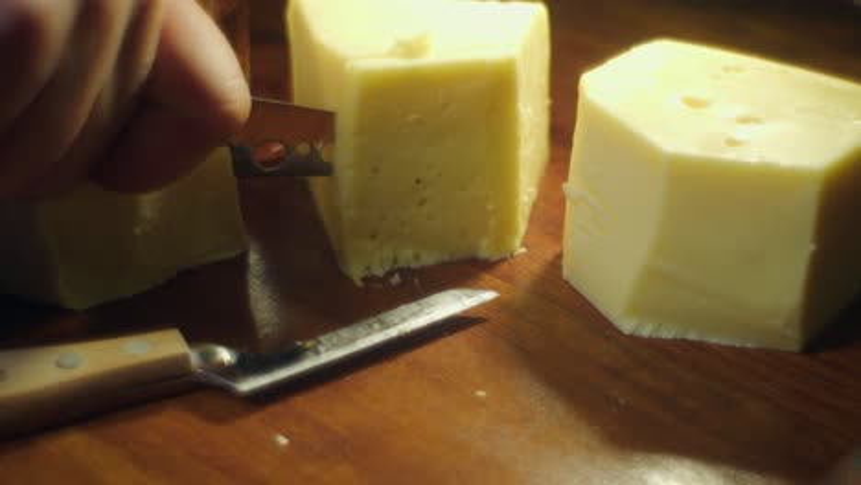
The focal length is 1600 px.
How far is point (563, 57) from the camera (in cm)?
57.5
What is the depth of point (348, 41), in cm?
43.1
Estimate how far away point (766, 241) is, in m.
0.401
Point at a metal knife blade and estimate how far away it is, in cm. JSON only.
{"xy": [328, 346], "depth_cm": 39.9}
